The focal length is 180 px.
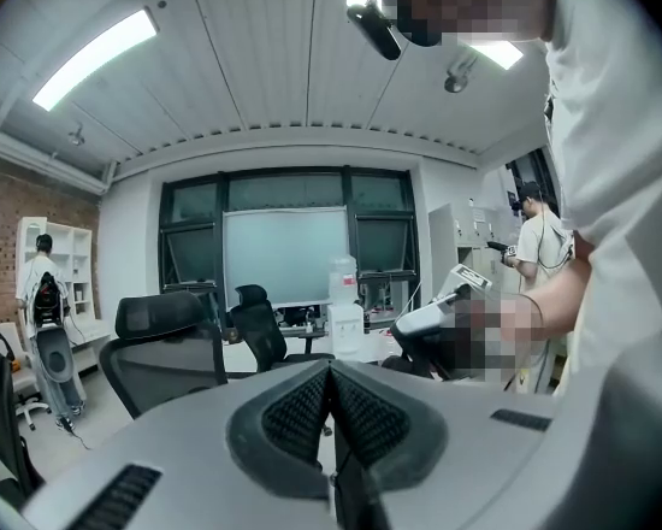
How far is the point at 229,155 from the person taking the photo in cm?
186.5

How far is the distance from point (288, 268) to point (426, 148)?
249.7 centimetres

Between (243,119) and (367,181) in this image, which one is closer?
(243,119)

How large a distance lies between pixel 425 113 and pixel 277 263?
2559 mm

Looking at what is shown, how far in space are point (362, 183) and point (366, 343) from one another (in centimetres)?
209.4

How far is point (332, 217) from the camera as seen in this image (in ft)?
7.727

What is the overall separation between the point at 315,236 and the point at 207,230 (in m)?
1.475

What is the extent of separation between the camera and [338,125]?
1924mm

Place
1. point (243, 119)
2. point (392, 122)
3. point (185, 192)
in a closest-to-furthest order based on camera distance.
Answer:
point (243, 119)
point (392, 122)
point (185, 192)

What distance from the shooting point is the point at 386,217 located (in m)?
2.395

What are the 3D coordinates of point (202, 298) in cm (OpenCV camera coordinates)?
(-174.4, 44.5, 213.3)

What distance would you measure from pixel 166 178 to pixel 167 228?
736 mm

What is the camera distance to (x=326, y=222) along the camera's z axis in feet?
7.686

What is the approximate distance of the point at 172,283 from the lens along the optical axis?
2072mm

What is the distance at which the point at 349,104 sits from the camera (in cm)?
157.5

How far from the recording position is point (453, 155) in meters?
2.219

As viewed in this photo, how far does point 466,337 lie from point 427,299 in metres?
2.299

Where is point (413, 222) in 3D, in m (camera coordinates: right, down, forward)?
(1.155, -0.602, 2.421)

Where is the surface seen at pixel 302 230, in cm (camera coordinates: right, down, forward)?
(-36.1, -44.3, 229.8)

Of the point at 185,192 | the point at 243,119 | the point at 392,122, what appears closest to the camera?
the point at 243,119

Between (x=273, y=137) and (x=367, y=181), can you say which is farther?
(x=367, y=181)

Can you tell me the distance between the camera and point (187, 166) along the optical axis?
1808 millimetres
